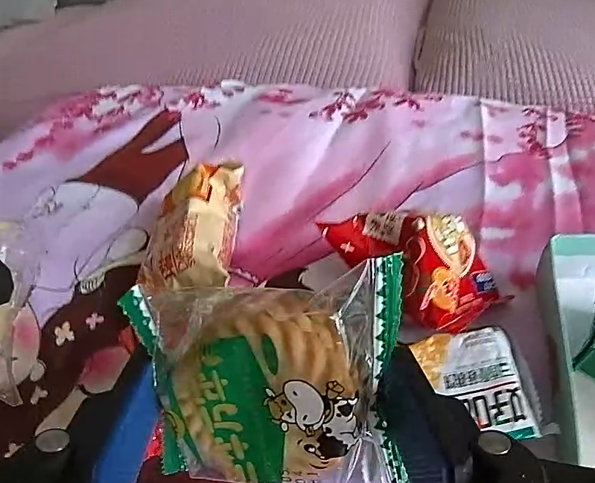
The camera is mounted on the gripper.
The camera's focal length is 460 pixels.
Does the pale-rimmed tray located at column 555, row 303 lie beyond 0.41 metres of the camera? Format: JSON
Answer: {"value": false}
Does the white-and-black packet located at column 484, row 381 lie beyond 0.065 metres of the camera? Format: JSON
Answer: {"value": true}
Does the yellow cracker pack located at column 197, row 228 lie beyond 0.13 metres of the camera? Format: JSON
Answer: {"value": true}
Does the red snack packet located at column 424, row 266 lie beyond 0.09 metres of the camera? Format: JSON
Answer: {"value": true}
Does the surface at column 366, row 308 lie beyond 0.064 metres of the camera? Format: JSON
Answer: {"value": true}
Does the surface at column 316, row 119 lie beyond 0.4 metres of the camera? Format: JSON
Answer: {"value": false}
